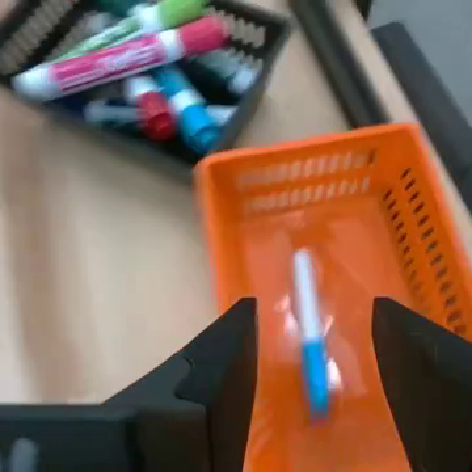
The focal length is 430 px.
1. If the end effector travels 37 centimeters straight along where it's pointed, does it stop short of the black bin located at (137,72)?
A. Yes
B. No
B
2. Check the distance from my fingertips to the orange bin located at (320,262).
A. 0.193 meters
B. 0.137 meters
B
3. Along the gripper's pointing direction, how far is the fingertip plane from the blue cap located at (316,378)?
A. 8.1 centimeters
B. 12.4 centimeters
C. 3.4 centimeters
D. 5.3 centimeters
A
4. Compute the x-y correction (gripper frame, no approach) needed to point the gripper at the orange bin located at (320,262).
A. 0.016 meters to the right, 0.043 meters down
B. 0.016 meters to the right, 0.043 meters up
A
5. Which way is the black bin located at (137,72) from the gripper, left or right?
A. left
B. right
A
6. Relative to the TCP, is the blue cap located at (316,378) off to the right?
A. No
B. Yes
B
